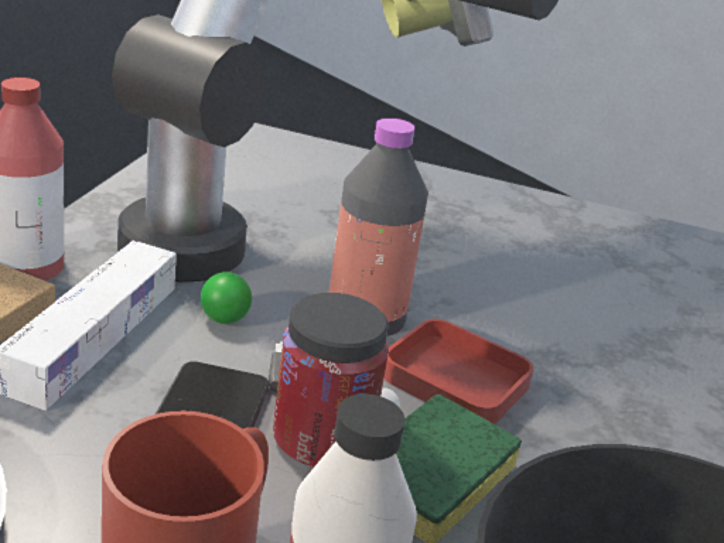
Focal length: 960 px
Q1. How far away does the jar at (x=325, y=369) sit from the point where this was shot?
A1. 24.2 inches.

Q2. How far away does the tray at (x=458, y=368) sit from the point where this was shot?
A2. 30.7 inches.

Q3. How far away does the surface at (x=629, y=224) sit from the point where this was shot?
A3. 42.4 inches.

